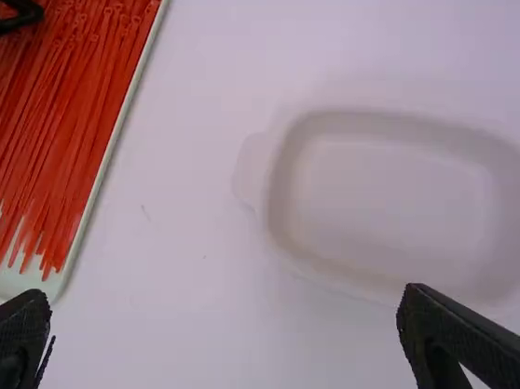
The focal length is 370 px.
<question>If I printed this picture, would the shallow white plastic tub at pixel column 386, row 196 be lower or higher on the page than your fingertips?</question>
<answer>Higher.</answer>
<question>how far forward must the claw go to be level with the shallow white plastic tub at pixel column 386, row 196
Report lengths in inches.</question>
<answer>7.6 inches.</answer>
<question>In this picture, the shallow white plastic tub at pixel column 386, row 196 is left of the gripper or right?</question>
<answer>Right.</answer>
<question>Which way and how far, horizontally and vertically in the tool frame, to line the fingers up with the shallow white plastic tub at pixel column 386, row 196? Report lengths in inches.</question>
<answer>5.2 inches right / 3.0 inches down.</answer>
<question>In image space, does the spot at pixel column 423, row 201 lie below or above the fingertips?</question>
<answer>Above.</answer>
